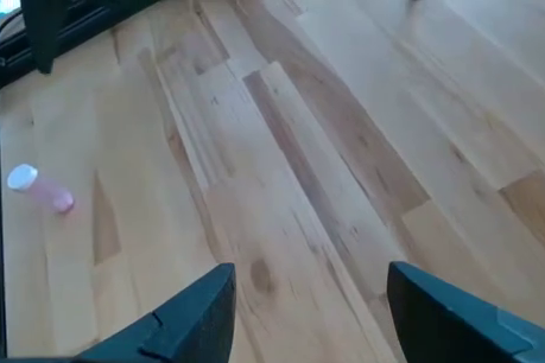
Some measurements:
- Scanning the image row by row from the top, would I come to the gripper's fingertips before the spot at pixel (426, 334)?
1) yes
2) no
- 1)
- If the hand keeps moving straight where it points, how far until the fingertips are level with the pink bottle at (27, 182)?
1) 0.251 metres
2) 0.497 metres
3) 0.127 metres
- 1)
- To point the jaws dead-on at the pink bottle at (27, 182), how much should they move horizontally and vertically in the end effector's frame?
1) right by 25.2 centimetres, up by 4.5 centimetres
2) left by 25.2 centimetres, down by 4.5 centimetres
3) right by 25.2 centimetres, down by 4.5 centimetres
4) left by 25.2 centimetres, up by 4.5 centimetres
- 2)
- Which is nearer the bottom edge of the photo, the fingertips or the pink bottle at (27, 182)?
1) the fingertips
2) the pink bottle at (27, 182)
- 1)
